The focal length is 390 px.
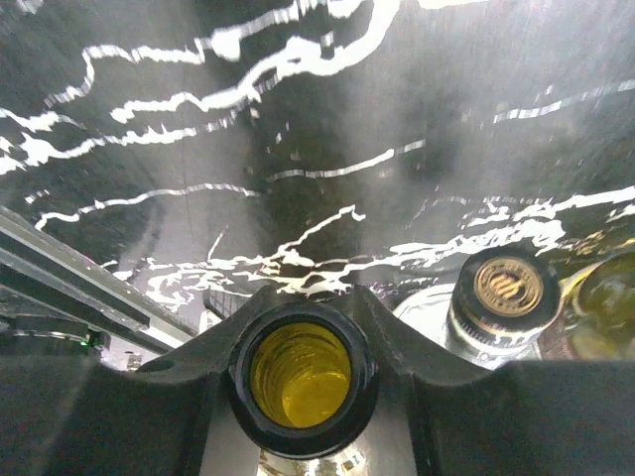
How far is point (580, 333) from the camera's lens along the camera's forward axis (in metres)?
0.192

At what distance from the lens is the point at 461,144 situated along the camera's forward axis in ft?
0.426

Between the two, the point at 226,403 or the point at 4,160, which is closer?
the point at 226,403

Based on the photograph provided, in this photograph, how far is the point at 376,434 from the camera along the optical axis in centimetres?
9.5

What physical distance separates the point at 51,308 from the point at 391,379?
0.207m

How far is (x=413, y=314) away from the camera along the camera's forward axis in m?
0.210

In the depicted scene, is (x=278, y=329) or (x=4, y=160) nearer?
(x=278, y=329)

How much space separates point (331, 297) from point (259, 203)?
0.336 ft

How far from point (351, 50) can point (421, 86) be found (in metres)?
0.024

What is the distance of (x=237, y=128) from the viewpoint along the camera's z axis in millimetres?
116

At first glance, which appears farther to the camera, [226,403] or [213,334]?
[213,334]

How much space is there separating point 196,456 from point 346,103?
94 millimetres

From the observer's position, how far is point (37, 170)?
124mm

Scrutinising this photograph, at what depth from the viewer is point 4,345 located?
202 millimetres

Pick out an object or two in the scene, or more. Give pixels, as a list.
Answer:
- wine bottle (298, 373)

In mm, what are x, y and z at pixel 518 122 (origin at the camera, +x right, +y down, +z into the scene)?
(64, -38, 123)

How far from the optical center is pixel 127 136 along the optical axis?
0.115 metres

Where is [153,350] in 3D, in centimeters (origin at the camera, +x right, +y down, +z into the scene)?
(-12.1, 7.9, 28.3)
